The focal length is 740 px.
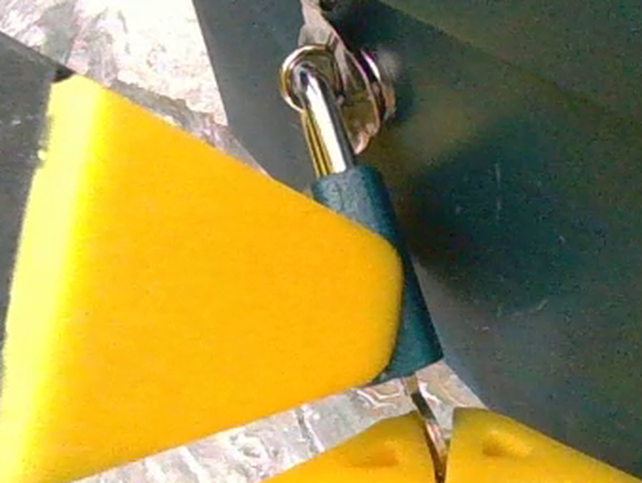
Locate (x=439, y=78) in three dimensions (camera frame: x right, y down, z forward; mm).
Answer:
(13, -17, 78)

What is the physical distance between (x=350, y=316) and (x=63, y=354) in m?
0.027

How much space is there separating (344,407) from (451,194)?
12.5 centimetres

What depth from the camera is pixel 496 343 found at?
0.091 meters

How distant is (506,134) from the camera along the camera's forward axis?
0.070 metres

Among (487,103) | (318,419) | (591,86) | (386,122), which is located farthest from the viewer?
(318,419)

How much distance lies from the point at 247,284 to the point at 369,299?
0.014 metres

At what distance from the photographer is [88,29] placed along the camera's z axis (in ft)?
1.508

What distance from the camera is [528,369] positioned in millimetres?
85

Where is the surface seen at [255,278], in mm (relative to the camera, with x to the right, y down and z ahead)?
(-6, 3, 71)

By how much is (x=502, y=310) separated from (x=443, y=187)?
0.016m

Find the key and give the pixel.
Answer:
(426,405)

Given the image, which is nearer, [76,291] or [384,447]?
[76,291]

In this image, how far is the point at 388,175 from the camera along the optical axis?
0.331 ft

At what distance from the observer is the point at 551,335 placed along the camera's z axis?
7.7 cm

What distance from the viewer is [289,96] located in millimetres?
96

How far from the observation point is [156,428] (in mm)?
67

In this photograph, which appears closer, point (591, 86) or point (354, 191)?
point (591, 86)
